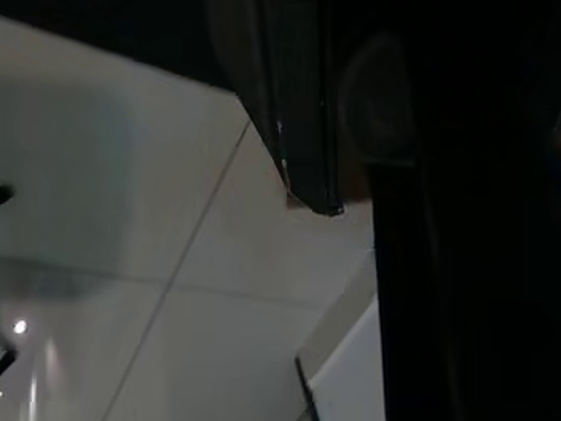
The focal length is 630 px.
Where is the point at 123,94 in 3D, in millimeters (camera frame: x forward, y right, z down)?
(815, -189, -138)

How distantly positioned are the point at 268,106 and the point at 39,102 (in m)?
0.80

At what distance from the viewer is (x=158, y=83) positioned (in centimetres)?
81.4

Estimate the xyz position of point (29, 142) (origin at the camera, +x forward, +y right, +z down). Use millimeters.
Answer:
(830, -309, -81)

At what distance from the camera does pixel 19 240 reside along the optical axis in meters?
0.89

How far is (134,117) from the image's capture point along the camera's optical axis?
83.1 cm

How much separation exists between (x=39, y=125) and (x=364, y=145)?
2.684 feet

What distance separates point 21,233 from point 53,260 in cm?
6.0

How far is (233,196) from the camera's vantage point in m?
0.93

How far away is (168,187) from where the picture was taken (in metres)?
0.89

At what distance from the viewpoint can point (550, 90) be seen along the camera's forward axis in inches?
2.52

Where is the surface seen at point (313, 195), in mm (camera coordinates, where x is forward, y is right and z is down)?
(81, 4, -2)

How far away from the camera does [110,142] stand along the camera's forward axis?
0.84 m

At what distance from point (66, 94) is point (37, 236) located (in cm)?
20.7

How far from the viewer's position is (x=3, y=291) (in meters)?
0.93

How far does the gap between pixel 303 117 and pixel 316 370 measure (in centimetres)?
108.5

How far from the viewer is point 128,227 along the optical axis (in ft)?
3.01
